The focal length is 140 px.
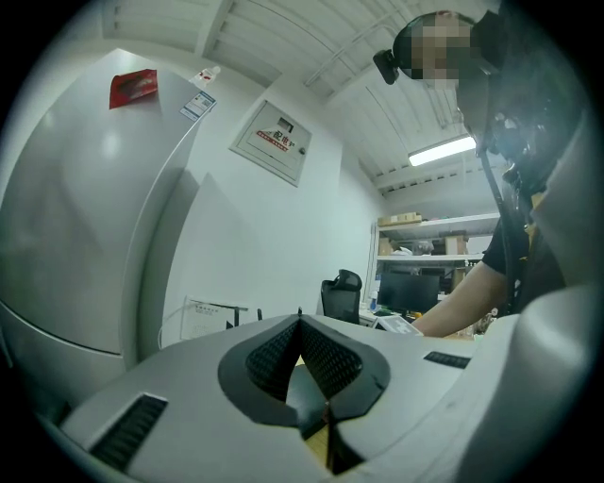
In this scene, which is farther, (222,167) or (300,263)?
(300,263)

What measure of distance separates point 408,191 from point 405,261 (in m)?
1.396

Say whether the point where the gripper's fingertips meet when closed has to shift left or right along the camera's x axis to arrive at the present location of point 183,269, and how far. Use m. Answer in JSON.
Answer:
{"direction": "left", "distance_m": 0.512}

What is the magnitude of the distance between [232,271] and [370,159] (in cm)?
231.5

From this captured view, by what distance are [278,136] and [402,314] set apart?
189.1 cm

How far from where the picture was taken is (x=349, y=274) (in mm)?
1131

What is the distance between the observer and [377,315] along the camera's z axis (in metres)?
1.163

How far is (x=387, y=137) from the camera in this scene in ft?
4.661

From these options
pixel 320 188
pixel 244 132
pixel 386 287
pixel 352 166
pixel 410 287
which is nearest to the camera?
pixel 244 132

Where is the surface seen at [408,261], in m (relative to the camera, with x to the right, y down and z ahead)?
(1.357, 0.233, 1.568)

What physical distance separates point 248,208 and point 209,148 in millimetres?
379

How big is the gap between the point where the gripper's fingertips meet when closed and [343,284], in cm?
105.4

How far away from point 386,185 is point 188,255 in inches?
103.30

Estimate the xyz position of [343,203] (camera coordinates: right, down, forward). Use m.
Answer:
(0.464, -0.450, 1.531)

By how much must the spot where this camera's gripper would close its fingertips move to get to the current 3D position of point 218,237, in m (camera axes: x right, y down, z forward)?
(-0.390, -0.082, 0.495)

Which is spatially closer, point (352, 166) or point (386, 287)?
point (386, 287)

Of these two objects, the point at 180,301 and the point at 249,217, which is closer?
the point at 180,301

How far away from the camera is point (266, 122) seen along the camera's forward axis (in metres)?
0.759

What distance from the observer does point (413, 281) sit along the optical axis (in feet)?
3.835

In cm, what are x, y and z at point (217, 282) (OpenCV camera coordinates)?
(-38.5, 18.0, 59.0)

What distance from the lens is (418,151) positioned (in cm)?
111.1

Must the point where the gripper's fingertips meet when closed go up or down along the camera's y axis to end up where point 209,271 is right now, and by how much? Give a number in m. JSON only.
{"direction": "down", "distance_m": 0.071}

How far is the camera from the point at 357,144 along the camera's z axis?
167.1 centimetres

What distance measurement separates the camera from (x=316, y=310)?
95.6 cm

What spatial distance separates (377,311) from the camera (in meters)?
1.278

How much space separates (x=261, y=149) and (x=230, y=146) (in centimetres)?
18.4

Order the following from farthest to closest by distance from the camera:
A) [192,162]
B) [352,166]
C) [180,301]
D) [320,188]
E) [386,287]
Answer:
[352,166] → [386,287] → [320,188] → [192,162] → [180,301]
